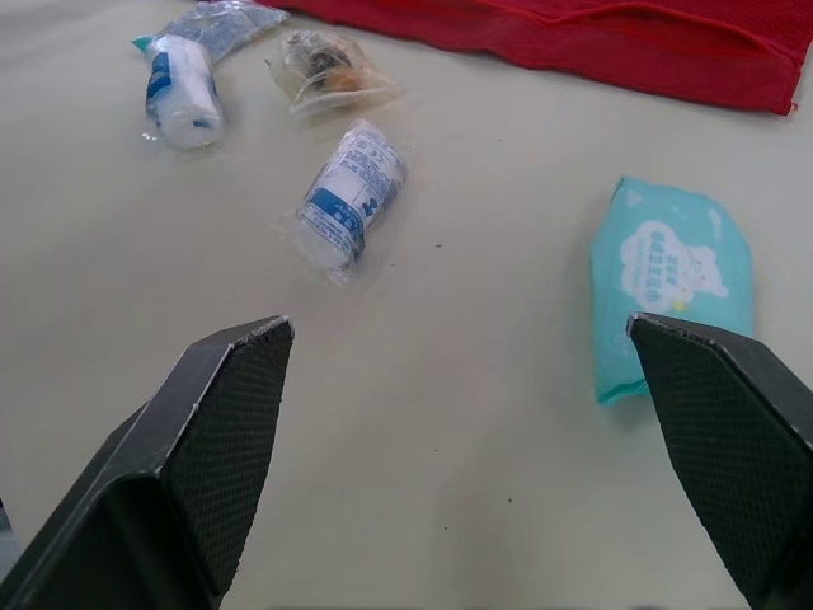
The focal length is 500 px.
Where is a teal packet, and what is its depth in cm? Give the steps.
Position in the image: (670, 254)
Edge pixels: (593, 291), (753, 285)
Span in the image = √((753 − 593)² + (291 − 285)²) = 160 px
Physical span ≈ 5.4 cm
Depth = focal length × physical span / span in the image = 500 × 5.4 / 160 = 16.9 cm
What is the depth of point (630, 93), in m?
0.264
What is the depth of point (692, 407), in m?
0.079
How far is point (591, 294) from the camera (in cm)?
18.4
